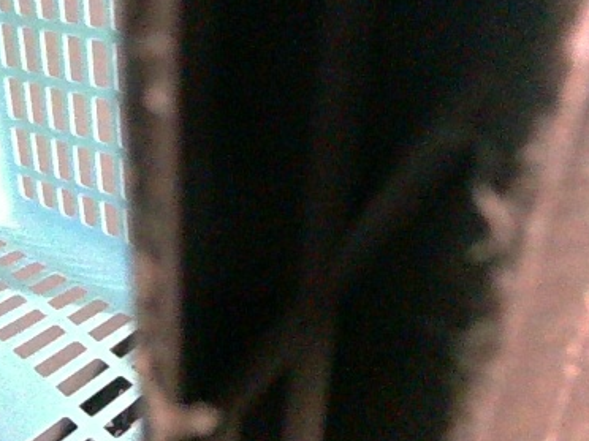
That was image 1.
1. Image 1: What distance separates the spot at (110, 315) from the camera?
Approx. 0.287 meters.
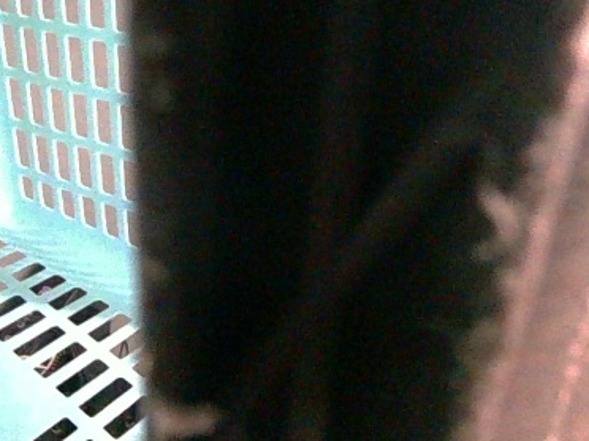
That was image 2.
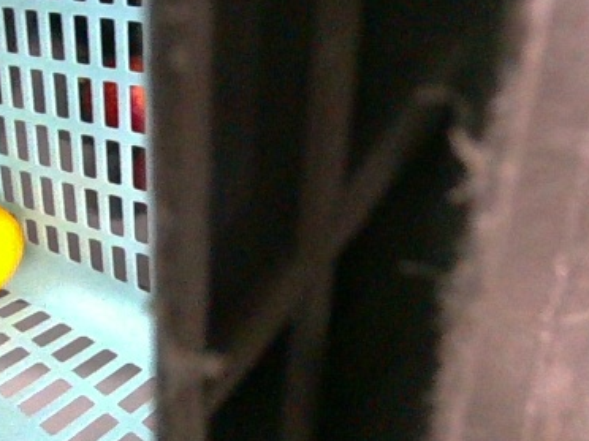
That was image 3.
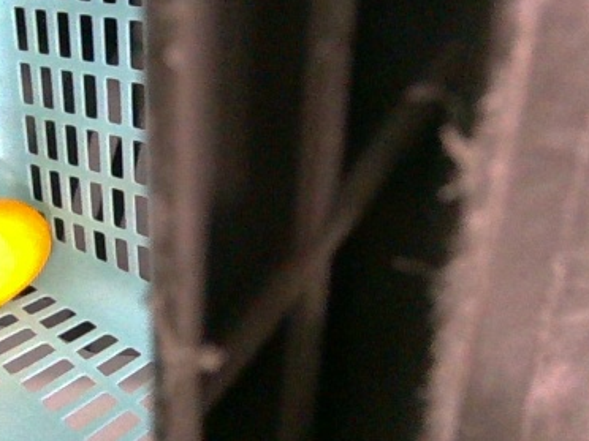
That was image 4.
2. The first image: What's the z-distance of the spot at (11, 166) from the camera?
Approx. 0.328 meters.
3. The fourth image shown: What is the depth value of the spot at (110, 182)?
Approx. 0.310 meters.
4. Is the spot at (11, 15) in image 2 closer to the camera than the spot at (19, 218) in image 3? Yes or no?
Yes.
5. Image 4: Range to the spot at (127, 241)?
Approx. 0.317 meters.
